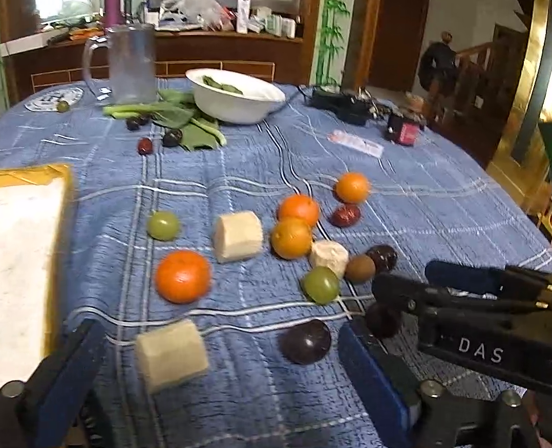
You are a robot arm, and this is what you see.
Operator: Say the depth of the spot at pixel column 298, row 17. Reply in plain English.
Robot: It's roughly 104.2 centimetres from the lens.
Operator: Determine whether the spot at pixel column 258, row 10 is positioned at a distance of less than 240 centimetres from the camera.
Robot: yes
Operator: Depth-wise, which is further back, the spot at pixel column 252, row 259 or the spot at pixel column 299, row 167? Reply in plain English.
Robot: The spot at pixel column 299, row 167.
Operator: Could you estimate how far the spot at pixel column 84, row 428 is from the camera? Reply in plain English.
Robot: Depth: 11.0 centimetres.
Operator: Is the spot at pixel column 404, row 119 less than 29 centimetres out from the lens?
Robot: no
